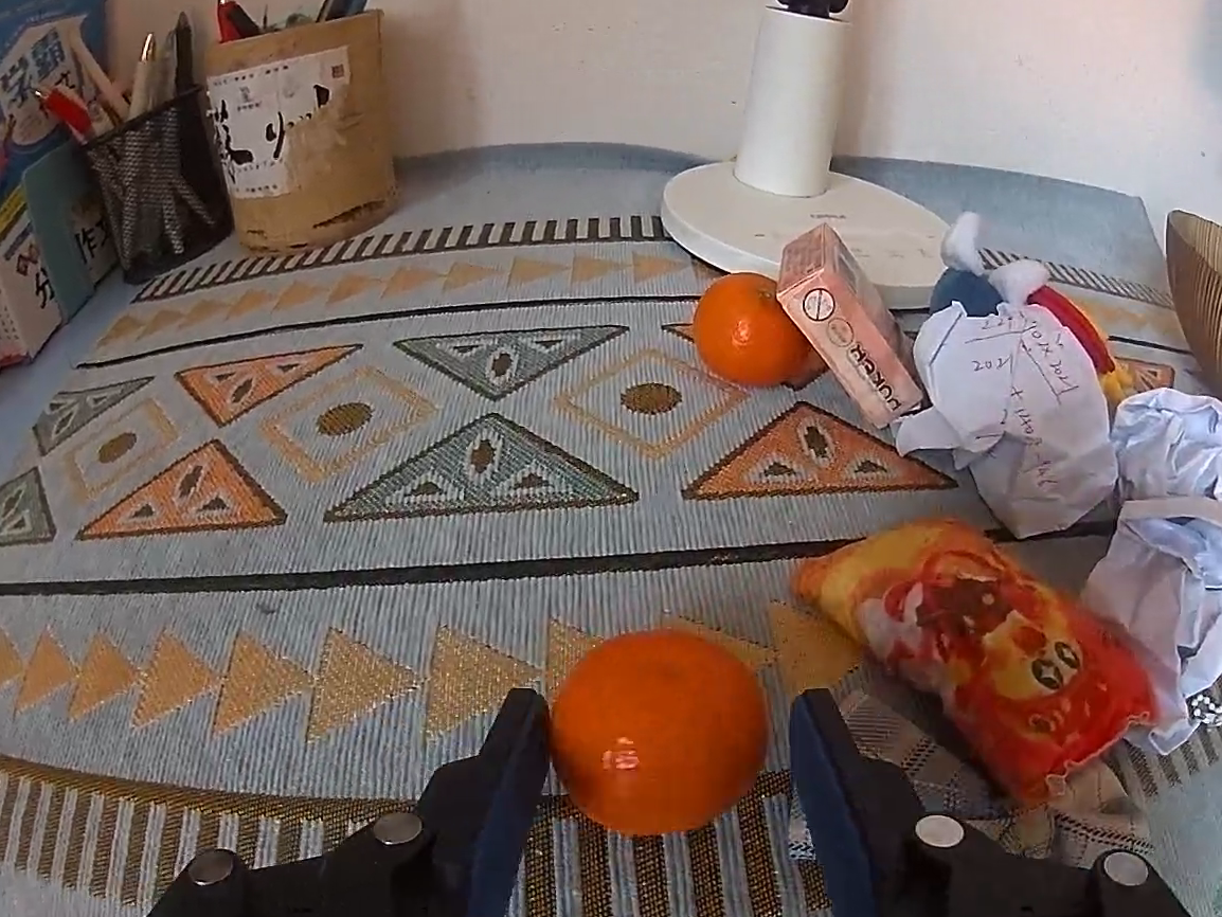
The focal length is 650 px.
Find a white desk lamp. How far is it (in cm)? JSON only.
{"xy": [738, 210], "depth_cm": 27.7}
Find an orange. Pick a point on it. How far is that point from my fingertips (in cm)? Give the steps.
Where the fingertips would meet: at (662, 707), depth ≈ 13.1 cm
Orange: at (657, 717), depth ≈ 10.2 cm
Ahead = object depth - fingertip depth = 10.2 - 13.1 = -2.9 cm
Right of the fingertips ≈ -0.1 cm
Down from the fingertips ≈ -0.6 cm
Straight-line distance = sqrt(ahead^2 + right^2 + down^2) = sqrt((-2.9)^2 + (-0.1)^2 + (-0.6)^2) = 3.0 cm
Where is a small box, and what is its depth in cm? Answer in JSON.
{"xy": [827, 291], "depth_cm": 17.1}
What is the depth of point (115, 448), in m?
0.175
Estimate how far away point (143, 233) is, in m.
0.248
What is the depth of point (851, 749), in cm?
9.6
